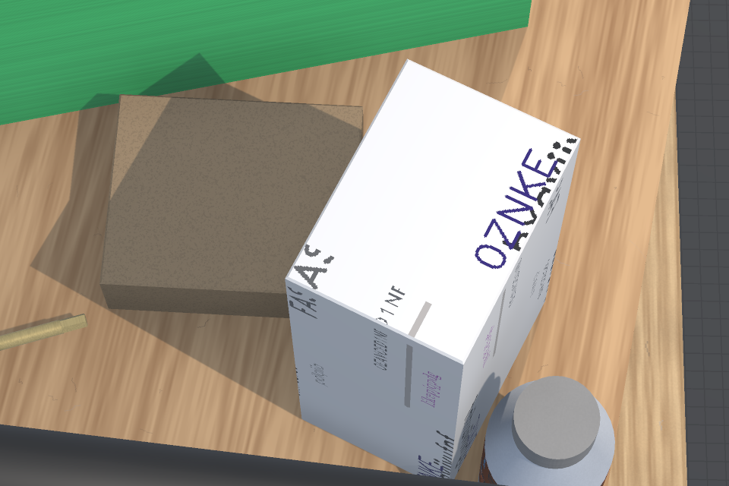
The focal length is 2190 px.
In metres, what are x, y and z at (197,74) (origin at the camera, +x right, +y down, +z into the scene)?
(-0.069, -0.069, 0.899)

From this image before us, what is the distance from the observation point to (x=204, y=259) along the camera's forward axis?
85.2cm

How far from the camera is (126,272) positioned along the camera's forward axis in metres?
0.850

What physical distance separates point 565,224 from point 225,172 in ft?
0.460

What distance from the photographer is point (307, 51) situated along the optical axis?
2.953 feet

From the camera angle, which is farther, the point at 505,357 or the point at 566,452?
the point at 505,357

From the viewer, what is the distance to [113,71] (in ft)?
2.892

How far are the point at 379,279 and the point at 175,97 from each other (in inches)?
7.94

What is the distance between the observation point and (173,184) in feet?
2.831

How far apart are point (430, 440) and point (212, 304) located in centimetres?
11.9

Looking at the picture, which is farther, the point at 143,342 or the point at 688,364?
the point at 688,364

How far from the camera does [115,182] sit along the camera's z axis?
863 mm

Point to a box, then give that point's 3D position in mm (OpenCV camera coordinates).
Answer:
(427, 271), at (20, 9, 706)

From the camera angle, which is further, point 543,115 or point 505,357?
point 543,115

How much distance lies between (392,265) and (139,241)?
17.7 centimetres

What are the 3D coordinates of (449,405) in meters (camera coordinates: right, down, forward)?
(0.029, 0.055, 0.744)

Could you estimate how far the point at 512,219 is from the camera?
0.712m

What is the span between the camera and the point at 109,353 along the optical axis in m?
0.872
